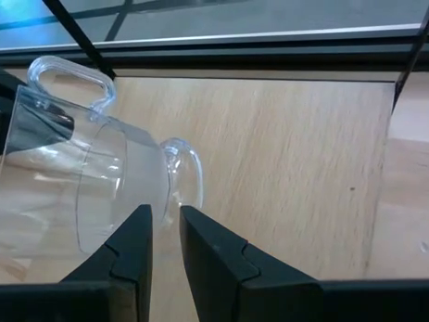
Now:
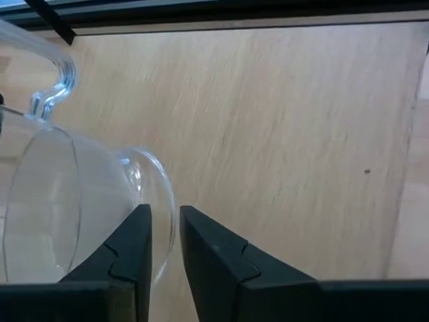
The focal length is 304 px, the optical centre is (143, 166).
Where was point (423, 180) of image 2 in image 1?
[398, 202]
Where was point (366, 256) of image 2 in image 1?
[352, 252]
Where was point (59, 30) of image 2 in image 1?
[103, 69]
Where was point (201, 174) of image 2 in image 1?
[223, 190]
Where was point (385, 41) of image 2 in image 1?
[363, 95]
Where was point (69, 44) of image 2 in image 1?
[112, 80]
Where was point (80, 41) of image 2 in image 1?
[119, 81]
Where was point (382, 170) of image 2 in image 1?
[363, 188]
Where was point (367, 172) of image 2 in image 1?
[352, 189]
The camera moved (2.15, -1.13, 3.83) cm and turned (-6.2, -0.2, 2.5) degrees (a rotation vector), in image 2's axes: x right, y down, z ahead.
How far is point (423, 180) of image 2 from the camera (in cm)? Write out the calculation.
Match in image 1: (398, 202)
Lens distortion: too large to triangulate
Depth by eye ≈ 14.0 cm
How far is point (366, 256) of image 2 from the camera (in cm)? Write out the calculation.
Match in image 1: (352, 252)
Lens distortion: small
Corrected for the turn = (352, 252) rotated by (6.2, 0.2, -2.5) degrees = (352, 209)
Parallax in y = 209 - 256 = -47 px
Pixels from centre = 209 - 166 = 43 px
Depth = (focal length · move down - pixels from centre · move ahead) / parallax = (304 · (-1.13) - 43 · 3.83) / (-47) = (-343.52 - 164.69) / (-47) = -508.21 / (-47) = 10.8 cm
